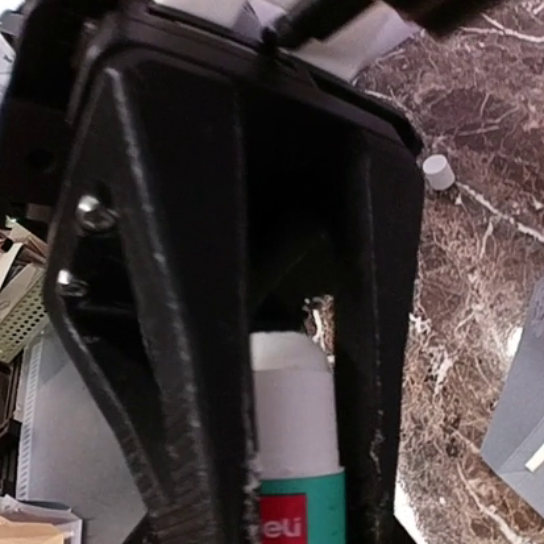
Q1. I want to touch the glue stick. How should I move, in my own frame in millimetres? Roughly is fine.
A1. right 5 / up 35 / back 22

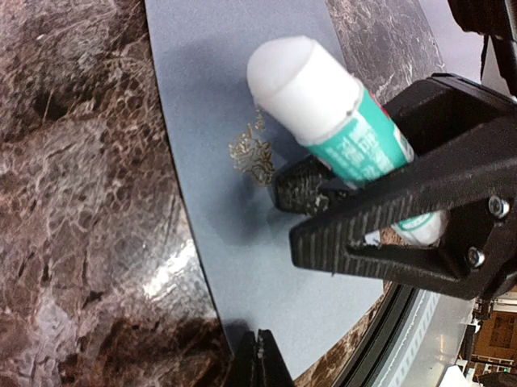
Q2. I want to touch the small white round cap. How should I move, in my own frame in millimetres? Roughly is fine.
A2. right 8 / up 86 / back 3

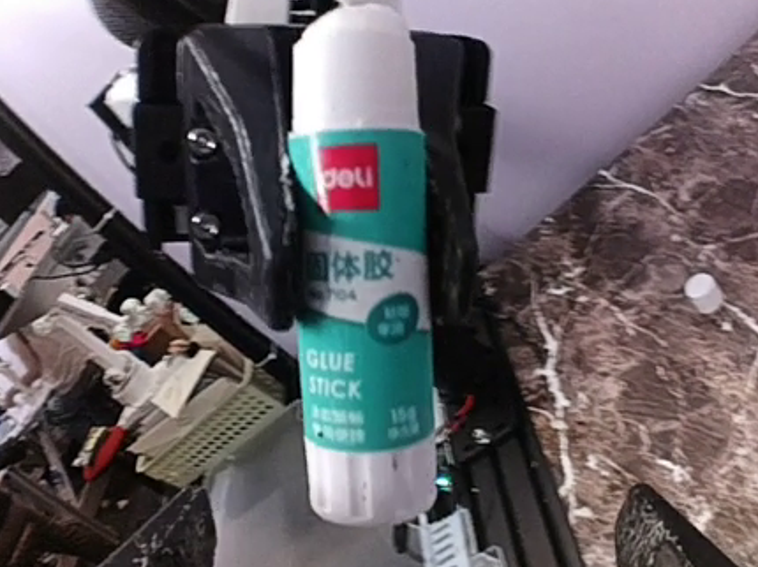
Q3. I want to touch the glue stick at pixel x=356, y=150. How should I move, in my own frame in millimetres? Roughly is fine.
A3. left 9 / up 57 / forward 25

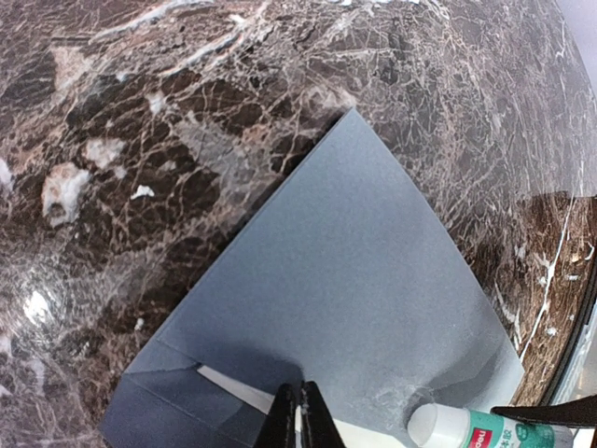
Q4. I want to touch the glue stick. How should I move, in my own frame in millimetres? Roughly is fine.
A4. right 57 / down 30 / back 0

